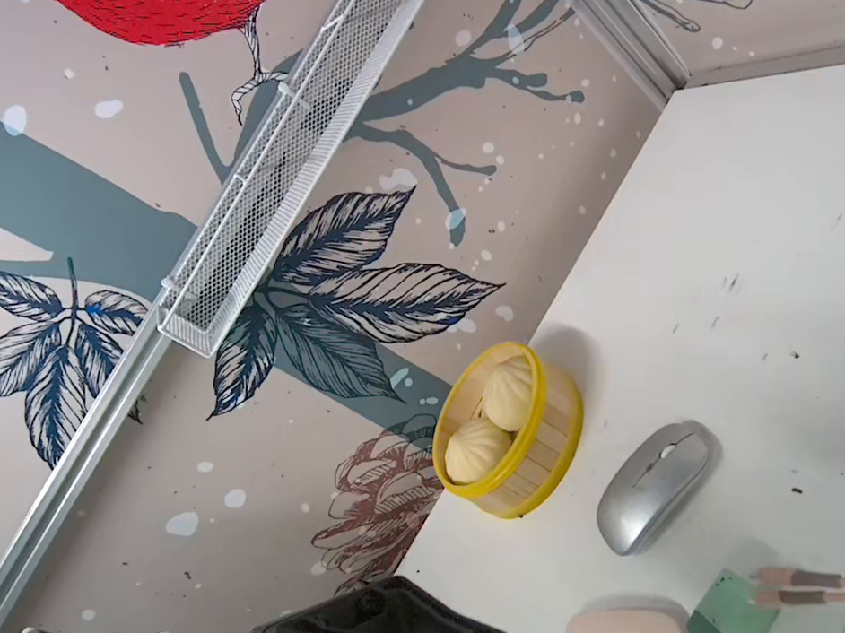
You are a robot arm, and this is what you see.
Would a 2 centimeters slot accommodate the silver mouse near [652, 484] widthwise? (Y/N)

N

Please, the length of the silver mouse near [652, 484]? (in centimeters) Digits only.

11.6

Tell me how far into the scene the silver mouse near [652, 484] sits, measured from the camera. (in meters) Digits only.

0.477

